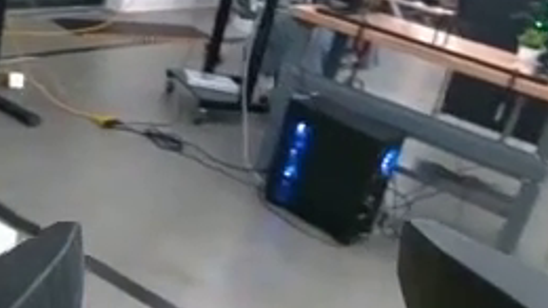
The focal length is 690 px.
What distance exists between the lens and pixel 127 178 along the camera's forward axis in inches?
115.66

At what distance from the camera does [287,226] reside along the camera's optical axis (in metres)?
2.94

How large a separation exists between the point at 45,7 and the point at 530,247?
3802mm

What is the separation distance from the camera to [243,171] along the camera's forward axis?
335.7 centimetres

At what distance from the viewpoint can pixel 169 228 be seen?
2638mm

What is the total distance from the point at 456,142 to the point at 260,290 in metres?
1.11

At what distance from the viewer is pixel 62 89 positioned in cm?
369.8

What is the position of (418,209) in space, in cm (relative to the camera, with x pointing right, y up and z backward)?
(65.8, -25.6, -330.5)

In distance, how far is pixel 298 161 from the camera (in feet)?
9.88

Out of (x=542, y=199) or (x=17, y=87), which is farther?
(x=542, y=199)

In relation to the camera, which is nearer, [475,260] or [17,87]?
[475,260]

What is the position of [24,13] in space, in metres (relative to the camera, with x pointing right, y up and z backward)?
(-1.885, 1.058, -4.936)

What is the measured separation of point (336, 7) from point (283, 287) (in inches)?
55.50

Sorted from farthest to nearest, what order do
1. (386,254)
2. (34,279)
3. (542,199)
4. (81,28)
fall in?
(81,28) > (542,199) > (386,254) > (34,279)

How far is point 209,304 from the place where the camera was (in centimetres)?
225.3

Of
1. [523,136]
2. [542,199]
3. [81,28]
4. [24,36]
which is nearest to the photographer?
[523,136]

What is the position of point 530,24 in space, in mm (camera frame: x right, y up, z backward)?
(1123, 580, -3174)

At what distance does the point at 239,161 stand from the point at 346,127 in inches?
29.94

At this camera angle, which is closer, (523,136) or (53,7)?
(523,136)

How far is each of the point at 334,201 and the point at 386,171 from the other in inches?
9.80

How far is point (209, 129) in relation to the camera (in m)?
3.74

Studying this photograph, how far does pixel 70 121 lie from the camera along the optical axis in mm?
3323

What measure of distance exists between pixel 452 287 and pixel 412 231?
0.01 metres
